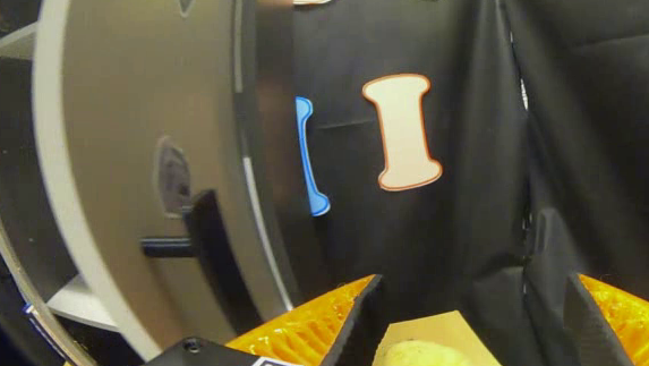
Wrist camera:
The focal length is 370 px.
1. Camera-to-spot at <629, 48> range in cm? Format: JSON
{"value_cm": 41.1}
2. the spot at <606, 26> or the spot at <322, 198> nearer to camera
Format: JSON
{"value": "spot at <606, 26>"}
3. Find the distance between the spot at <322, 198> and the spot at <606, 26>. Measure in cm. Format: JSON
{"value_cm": 71.7}
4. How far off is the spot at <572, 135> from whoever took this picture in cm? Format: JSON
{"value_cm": 65.1}
